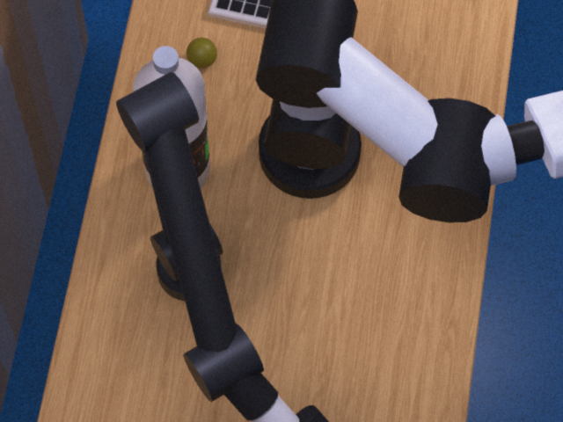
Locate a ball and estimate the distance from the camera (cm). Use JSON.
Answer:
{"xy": [201, 53], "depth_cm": 235.5}

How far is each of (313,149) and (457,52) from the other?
1.072ft

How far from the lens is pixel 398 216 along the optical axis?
7.560ft

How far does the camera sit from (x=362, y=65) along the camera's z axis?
203.2 centimetres

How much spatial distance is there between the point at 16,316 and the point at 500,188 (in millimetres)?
926

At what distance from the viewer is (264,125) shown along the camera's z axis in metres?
2.320

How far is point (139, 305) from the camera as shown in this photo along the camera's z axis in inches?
88.59

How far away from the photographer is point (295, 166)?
2.294 metres

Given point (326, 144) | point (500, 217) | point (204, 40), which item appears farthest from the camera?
point (500, 217)

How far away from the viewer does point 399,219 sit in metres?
2.303

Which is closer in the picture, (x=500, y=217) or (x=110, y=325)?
(x=110, y=325)

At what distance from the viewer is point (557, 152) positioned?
202.7 cm

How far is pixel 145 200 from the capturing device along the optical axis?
2.310 m

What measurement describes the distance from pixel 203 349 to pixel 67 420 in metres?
0.319

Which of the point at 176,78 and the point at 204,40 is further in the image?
the point at 204,40

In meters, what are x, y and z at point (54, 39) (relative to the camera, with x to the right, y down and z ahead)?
(-0.397, -0.301, 3.024)

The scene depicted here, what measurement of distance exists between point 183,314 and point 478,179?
461 millimetres

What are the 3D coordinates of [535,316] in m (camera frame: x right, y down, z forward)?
(0.460, 0.190, 3.129)
